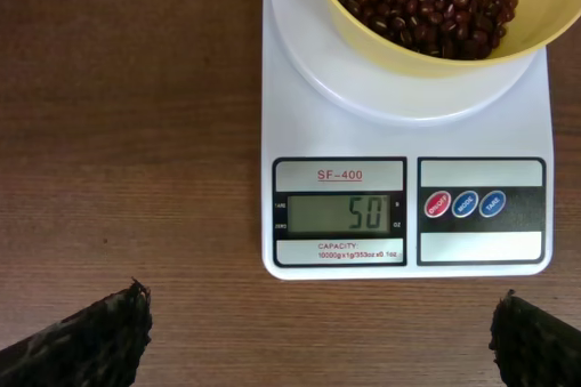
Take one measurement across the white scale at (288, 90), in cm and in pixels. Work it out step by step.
Physical size ≈ 15.2 cm
Opposite edges: (261, 127), (550, 127)
Size in the image = 550 - 261 = 289 px
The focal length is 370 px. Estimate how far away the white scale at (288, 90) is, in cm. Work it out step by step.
Distance = focal length * physical size / size in the image = 370 * 15.2 / 289 = 19.5 cm
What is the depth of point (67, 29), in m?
0.213
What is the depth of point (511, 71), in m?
0.183
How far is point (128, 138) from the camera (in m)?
0.208
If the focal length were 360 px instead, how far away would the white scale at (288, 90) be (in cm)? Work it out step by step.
Distance = focal length * physical size / size in the image = 360 * 15.2 / 289 = 18.9 cm
